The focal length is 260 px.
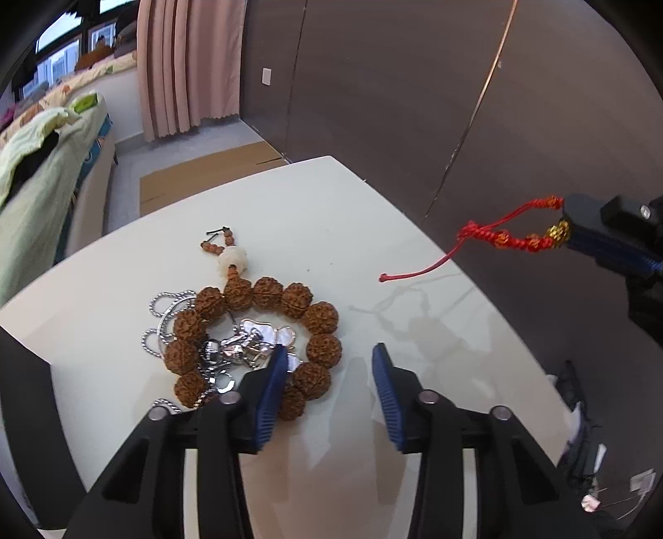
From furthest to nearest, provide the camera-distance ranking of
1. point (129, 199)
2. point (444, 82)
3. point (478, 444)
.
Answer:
1. point (129, 199)
2. point (444, 82)
3. point (478, 444)

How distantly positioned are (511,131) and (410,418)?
52.8 cm

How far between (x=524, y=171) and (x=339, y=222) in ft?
1.39

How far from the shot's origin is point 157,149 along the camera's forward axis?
3.546 feet

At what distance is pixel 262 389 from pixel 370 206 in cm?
18.4

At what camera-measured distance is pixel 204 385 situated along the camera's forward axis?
0.11 meters

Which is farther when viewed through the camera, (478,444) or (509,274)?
(509,274)

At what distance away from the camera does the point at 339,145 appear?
2.504ft

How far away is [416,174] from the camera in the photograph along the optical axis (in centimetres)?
57.6

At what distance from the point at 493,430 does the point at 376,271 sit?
13.5 cm

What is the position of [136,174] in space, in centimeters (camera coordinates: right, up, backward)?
(-100.4, 56.2, -92.9)

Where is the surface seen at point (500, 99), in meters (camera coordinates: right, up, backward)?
(0.324, 0.355, -0.308)

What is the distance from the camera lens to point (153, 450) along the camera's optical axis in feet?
0.15

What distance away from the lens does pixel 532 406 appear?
0.422 ft

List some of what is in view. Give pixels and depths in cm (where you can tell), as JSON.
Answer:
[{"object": "brown bead bracelet", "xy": [318, 319]}, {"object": "red cord bracelet", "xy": [512, 241]}, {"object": "dark wall panel", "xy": [414, 83], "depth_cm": 44.0}, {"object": "white table", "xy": [332, 216], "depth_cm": 20.6}, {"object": "bed", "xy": [45, 162]}]

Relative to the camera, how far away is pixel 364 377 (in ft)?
0.45

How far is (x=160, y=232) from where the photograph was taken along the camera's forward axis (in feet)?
0.56

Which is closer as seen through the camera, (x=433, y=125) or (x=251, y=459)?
(x=251, y=459)
